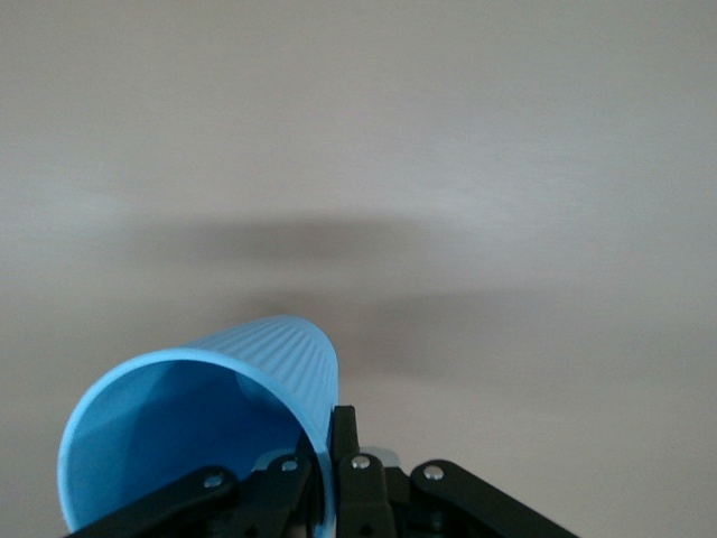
Does the surface at (588, 256) sit beyond the 20 centimetres mark from the camera?
[A] No [B] Yes
B
How big is the depth gap between the surface at (152, 349) and the surface at (499, 520)?
[A] 13.2 centimetres [B] 21.8 centimetres [C] 58.9 centimetres [D] 35.8 centimetres
B
How much distance lies between the surface at (499, 520) and the surface at (24, 339), point to point?
[A] 35.6 centimetres [B] 53.9 centimetres
A
what depth is the surface at (243, 316) at
[A] 15.9 centimetres [B] 8.4 centimetres [C] 30.2 centimetres [D] 57.3 centimetres
C
